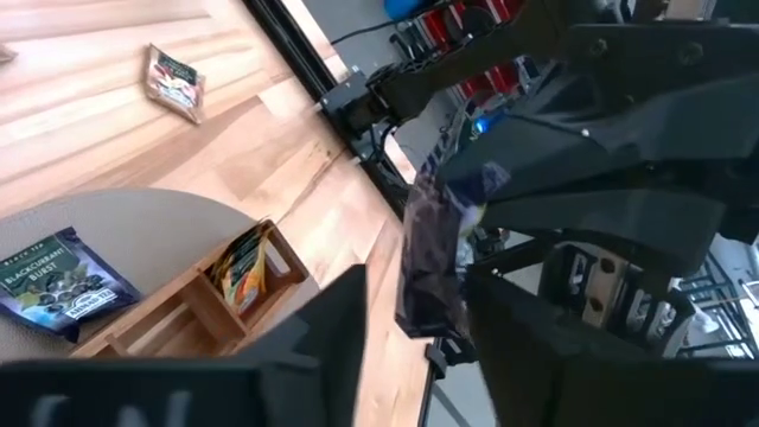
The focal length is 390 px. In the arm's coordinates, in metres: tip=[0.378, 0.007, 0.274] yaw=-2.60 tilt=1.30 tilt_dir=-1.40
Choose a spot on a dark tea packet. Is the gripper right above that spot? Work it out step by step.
Dark tea packet: at (62, 290)
Where the gripper would land: (414, 285)
Error right in the picture ~ -0.033 m
Error up in the picture ~ 0.084 m
Picture right, in the arm's axes = (cos(yaw), sin(yaw)) = (cos(-2.60), sin(-2.60)) = (-0.857, -0.516)
Picture up, in the arm's axes = (-sin(yaw), cos(yaw)) = (0.516, -0.857)
Move = error right * picture right + error up * picture up = -0.033 * (-0.857, -0.516) + 0.084 * (0.516, -0.857) = (0.072, -0.055) m
Target = tip + move = (0.378, 0.007) + (0.072, -0.055) = (0.450, -0.048) m
Length of the move = sqrt(0.072**2 + (-0.055)**2) = 0.091 m
Lined up (within 0.02 m)? 0.091 >= 0.02, so no
